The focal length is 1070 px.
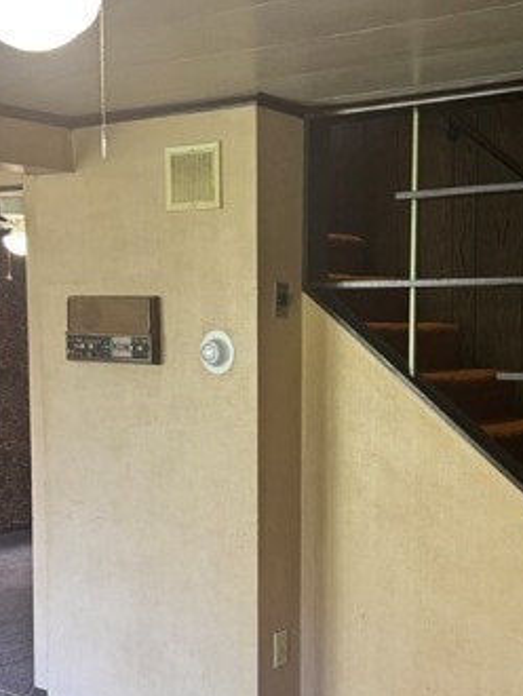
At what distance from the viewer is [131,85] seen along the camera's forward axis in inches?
136

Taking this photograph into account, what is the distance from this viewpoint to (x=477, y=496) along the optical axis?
3352mm

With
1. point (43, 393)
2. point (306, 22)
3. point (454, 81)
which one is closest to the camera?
point (306, 22)

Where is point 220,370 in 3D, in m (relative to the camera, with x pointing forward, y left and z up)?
(3.64, 0.14, -0.08)

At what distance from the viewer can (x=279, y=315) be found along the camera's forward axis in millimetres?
3660

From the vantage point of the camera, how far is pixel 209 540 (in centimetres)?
368

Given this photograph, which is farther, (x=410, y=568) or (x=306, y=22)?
(x=410, y=568)

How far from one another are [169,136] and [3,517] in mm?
4785

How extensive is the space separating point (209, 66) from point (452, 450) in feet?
4.56

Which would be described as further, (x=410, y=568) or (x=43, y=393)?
(x=43, y=393)

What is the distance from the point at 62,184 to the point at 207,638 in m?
1.75

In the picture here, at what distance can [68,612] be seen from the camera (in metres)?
4.10

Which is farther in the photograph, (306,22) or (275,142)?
(275,142)

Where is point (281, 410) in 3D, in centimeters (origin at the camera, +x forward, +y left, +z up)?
(367, -7, -22)

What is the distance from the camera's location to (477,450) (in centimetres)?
334

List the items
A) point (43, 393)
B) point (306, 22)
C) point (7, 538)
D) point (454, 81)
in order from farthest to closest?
1. point (7, 538)
2. point (43, 393)
3. point (454, 81)
4. point (306, 22)

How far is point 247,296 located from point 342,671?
136 centimetres

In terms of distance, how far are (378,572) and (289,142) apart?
4.91 ft

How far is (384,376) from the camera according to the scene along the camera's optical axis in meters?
3.57

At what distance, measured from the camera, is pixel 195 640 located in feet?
12.2

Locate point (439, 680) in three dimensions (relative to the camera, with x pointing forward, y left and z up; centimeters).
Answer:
(344, -59, -111)

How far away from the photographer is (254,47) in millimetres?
2975

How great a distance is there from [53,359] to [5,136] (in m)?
0.83
